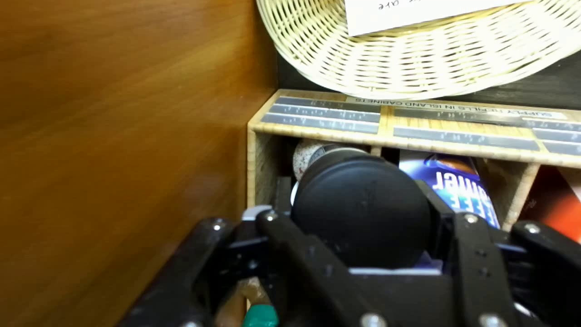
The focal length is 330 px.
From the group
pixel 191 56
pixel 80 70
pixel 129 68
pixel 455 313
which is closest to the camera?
pixel 455 313

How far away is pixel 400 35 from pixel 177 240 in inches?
8.61

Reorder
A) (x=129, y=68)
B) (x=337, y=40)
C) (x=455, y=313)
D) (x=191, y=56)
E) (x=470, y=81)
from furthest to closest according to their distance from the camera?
(x=337, y=40) → (x=470, y=81) → (x=191, y=56) → (x=129, y=68) → (x=455, y=313)

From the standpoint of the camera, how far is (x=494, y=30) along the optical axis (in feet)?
0.760

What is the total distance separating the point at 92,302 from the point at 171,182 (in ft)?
0.203

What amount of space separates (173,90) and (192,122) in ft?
0.080

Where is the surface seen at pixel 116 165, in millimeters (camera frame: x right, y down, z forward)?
(-68, 1, 130)

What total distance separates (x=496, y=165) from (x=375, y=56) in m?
0.121

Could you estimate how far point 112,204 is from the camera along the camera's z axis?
13.1 centimetres

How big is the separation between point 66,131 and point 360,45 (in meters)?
0.219

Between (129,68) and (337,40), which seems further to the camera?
(337,40)

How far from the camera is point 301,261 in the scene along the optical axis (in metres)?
0.090

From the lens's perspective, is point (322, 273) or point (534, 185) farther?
point (534, 185)

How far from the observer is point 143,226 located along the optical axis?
0.497ft

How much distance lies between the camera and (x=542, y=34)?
8.32 inches

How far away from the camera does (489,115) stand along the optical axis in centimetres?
24.6

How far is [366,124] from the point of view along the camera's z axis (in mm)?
247

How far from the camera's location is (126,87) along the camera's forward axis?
0.426 ft

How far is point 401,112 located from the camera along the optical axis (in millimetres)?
259

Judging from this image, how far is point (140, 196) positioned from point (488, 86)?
0.219 metres

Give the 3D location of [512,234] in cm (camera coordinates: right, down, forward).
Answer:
(8.0, 2.6, 12.0)

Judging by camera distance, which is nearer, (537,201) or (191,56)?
(191,56)

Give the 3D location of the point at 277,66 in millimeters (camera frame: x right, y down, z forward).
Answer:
(-12, -89, 307)
